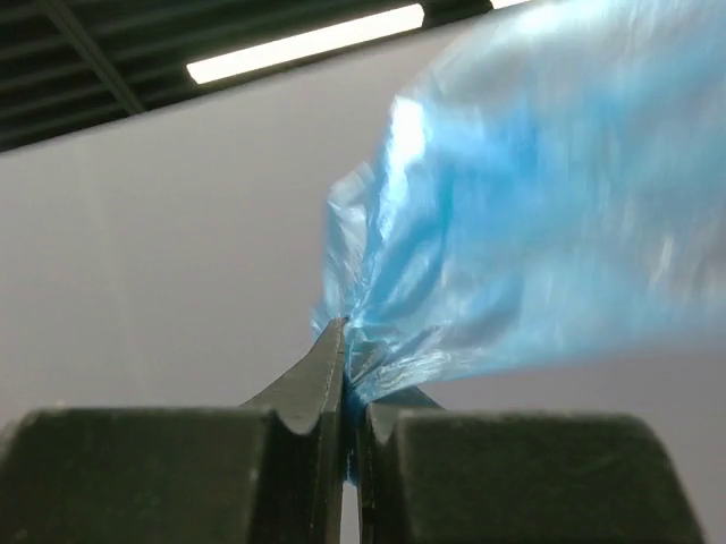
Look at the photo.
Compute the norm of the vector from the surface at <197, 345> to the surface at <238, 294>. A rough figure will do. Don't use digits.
seven centimetres
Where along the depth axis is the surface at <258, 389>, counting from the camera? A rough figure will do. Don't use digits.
forty-nine centimetres
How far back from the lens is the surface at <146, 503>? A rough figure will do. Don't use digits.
three centimetres
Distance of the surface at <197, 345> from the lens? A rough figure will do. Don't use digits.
fifty centimetres
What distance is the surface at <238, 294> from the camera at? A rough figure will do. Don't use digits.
fifty-one centimetres
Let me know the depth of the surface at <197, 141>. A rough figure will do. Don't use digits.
fifty-four centimetres
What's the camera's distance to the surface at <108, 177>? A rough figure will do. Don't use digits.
fifty-three centimetres
